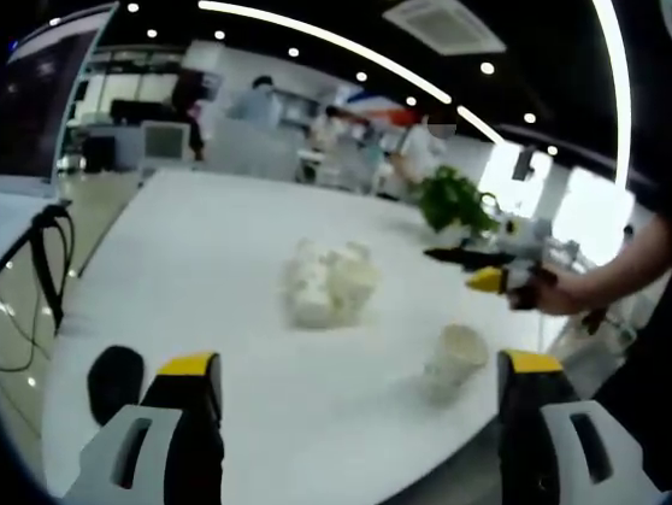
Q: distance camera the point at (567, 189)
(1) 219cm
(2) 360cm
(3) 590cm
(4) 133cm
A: 2
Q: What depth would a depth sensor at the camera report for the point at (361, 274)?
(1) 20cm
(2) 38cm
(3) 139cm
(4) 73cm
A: 2
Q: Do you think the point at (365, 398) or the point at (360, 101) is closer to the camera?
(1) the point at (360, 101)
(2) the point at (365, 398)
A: 2
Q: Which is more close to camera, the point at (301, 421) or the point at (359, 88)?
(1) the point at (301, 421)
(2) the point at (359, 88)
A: 1
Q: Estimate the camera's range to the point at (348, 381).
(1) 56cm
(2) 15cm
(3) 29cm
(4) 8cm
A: 3
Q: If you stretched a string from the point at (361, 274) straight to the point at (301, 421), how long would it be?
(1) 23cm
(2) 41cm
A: 1
